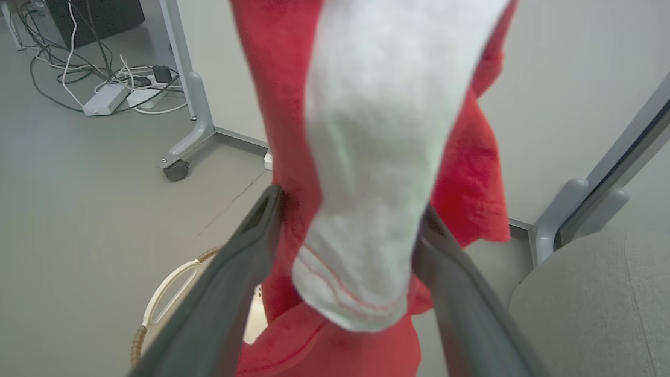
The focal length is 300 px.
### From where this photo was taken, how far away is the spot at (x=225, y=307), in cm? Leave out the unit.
6.6

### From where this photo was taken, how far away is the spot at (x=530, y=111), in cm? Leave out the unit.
52.1

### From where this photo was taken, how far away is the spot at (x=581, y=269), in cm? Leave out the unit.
35.6

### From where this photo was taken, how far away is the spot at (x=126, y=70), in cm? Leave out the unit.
119.3

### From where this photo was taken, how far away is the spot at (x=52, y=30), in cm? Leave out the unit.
131.0

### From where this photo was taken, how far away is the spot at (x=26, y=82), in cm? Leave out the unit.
116.8

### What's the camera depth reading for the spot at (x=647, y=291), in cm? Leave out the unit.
28.2

